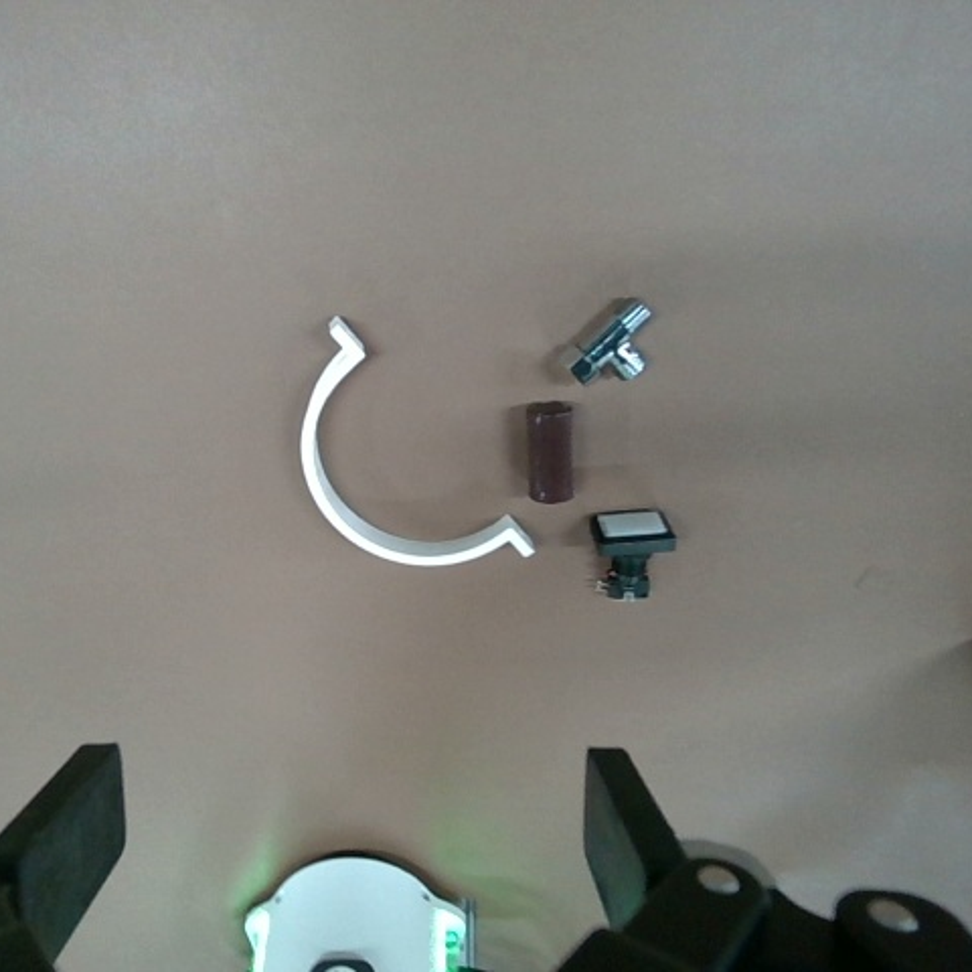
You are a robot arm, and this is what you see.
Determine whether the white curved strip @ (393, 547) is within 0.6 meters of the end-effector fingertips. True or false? true
